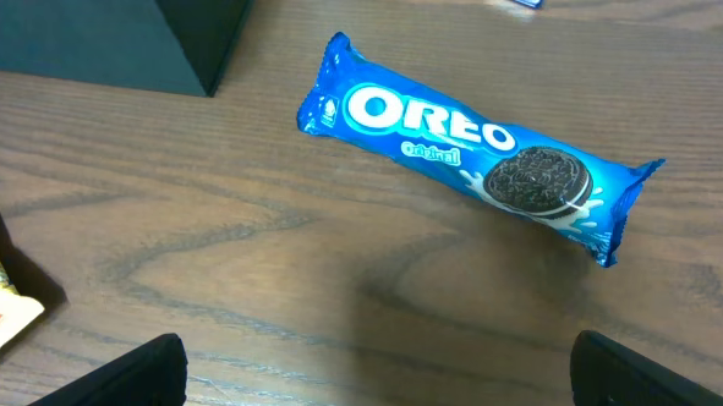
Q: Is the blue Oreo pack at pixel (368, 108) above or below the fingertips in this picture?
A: Above
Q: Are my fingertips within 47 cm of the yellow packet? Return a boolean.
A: True
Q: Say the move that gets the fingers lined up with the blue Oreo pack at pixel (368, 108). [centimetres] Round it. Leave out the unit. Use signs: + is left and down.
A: [0, -4]
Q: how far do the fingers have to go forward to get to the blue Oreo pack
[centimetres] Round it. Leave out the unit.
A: 14
